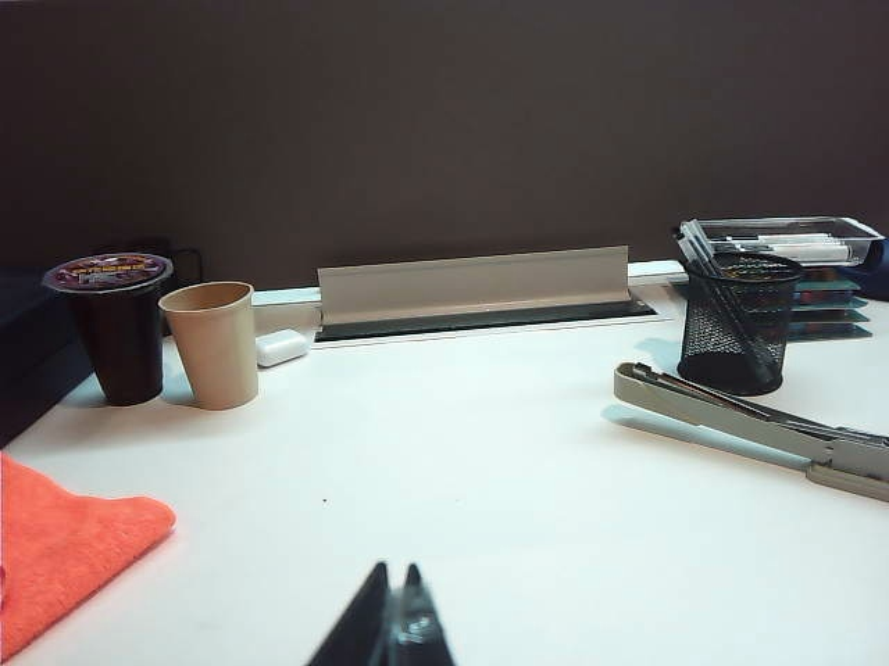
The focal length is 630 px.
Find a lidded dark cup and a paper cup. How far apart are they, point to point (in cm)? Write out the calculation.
Lidded dark cup: at (115, 328), depth ≈ 50.4 cm
Paper cup: at (211, 343), depth ≈ 50.1 cm
Gap across the image ≈ 7.8 cm
Depth gap = 50.4 - 50.1 = 0.3 cm
Straight-line distance = √(gap across the image² + depth gap²) = √(7.8² + 0.3²) = 7.8 cm
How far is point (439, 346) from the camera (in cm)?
63.9
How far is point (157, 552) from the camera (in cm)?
37.3
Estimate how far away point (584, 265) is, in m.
0.749
